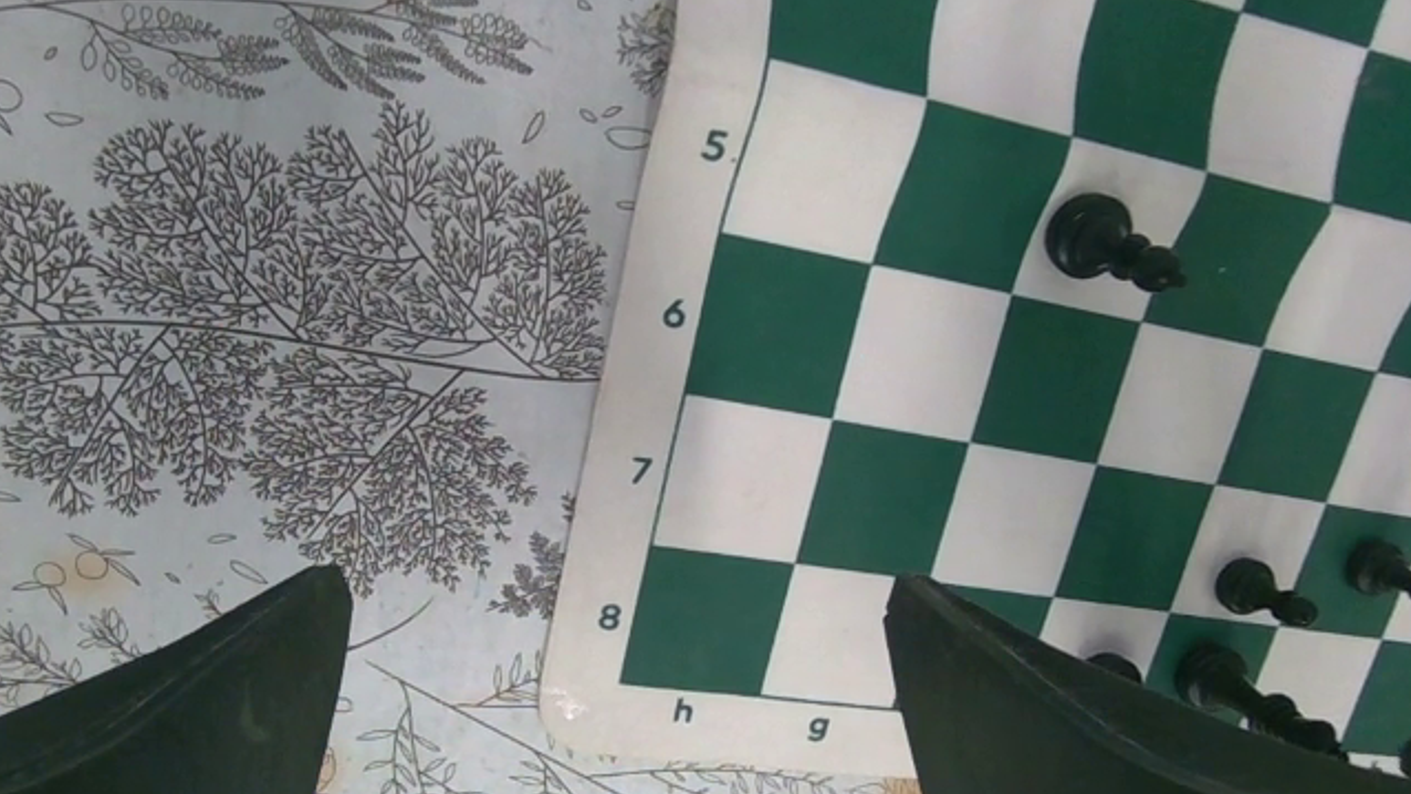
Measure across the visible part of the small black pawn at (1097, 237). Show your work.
Actual size ≈ 2.8 cm
Endpoints: (1046, 227), (1174, 253)
Apparent size = √((1174 - 1046)² + (253 - 227)²) = 131 px
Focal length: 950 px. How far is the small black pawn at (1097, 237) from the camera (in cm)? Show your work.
Depth = focal length · actual size / apparent size = 950 · 2.8 / 131 = 20.3 cm
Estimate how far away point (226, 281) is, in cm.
19.8
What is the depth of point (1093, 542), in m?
0.249
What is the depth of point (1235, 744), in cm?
8.1
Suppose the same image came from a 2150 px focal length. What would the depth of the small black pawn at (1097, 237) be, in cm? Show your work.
Depth = focal length · actual size / apparent size = 2150 · 2.8 / 131 = 46.0 cm
